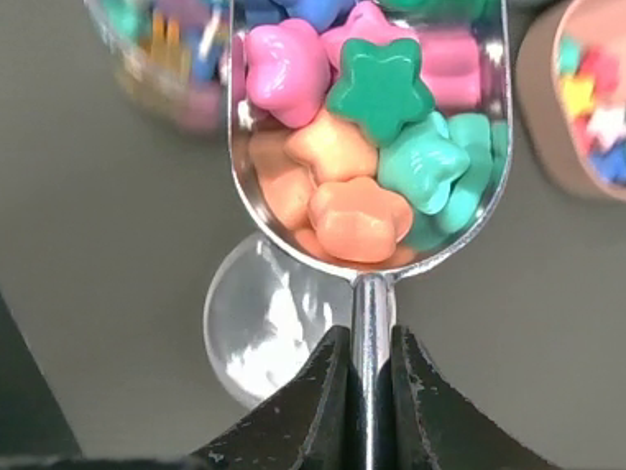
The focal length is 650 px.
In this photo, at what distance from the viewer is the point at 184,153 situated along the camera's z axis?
287 millimetres

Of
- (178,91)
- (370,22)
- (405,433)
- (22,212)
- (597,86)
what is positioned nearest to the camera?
(405,433)

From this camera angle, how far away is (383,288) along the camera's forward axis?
0.122 m

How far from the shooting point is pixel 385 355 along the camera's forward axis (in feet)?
0.381

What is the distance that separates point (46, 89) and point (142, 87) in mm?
44

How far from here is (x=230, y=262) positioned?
288 millimetres

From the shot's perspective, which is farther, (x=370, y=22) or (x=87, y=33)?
(x=87, y=33)

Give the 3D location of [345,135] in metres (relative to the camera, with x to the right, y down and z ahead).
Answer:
(0.007, -0.020, 0.132)

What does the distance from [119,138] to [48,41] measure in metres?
0.046

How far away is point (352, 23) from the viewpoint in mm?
137

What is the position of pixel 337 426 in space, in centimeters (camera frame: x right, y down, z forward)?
(0.4, 2.9, 9.6)

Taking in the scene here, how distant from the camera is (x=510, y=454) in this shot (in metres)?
0.080

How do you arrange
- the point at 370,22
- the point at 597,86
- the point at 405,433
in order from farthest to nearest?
the point at 597,86
the point at 370,22
the point at 405,433

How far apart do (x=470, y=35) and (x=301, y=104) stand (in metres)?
0.041

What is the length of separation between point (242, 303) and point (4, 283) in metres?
0.095

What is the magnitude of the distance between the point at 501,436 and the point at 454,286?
232mm

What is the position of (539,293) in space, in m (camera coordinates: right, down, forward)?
(0.119, 0.030, 0.326)

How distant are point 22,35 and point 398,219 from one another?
21.0 cm

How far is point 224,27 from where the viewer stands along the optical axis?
0.812ft

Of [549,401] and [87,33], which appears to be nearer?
[87,33]

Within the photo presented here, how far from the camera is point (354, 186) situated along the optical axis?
0.424 feet

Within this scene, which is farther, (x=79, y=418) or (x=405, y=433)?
(x=79, y=418)

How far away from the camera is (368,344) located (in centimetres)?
11.7
